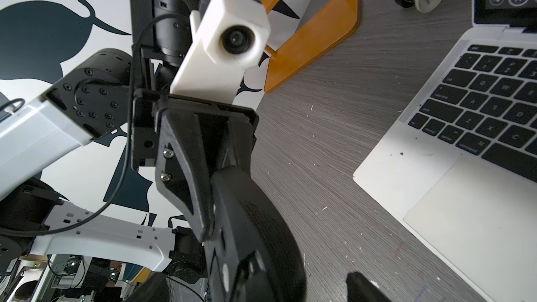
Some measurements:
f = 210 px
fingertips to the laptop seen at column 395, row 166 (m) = 0.246
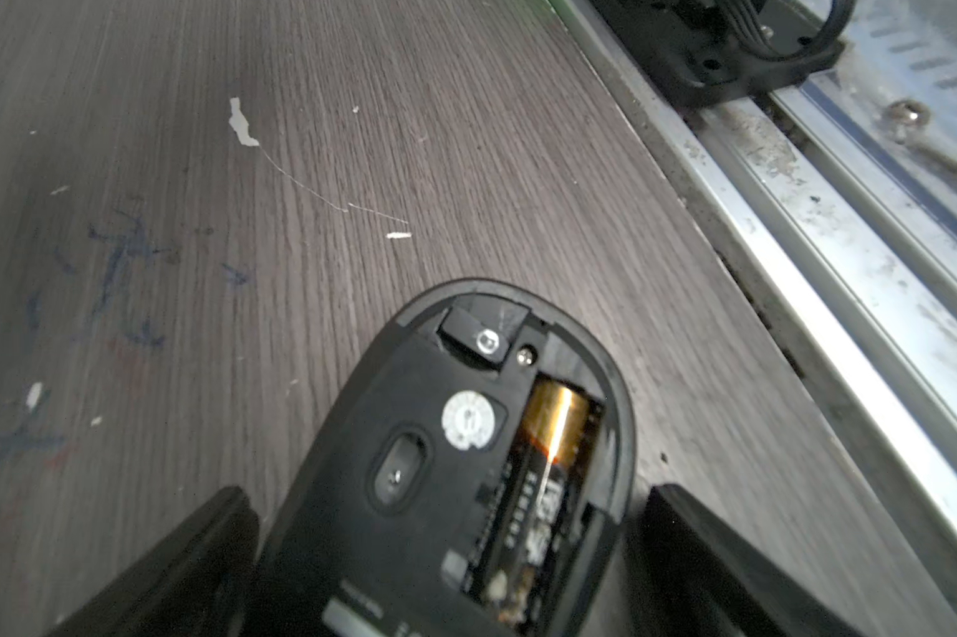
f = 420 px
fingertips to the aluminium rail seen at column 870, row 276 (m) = 0.139
